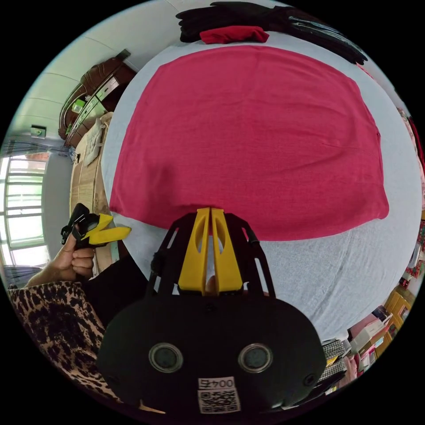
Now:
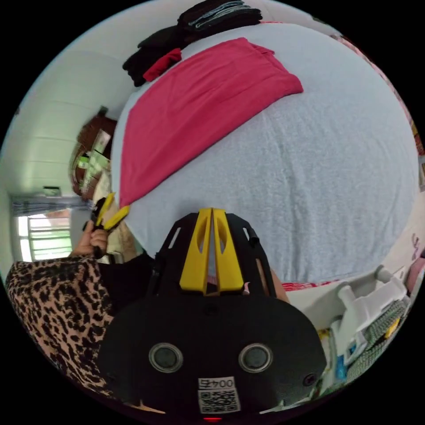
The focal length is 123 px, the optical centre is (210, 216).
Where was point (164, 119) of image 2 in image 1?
[237, 123]
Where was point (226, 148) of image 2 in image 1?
[308, 247]
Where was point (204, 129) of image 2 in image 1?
[301, 204]
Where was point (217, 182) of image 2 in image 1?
[282, 275]
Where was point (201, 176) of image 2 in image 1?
[269, 261]
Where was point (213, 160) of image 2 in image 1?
[291, 252]
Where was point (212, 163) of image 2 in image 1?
[287, 255]
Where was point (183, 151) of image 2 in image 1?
[259, 213]
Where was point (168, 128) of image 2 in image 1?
[243, 148]
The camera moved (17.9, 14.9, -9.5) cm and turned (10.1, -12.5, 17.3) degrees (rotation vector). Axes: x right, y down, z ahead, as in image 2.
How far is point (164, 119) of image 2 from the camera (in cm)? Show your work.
In image 1: (237, 123)
Lens distortion: too large to triangulate
Depth by eye ~ 28.8 cm
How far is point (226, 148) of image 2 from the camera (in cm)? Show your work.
In image 1: (308, 247)
Lens distortion: too large to triangulate
Depth by eye ~ 21.3 cm
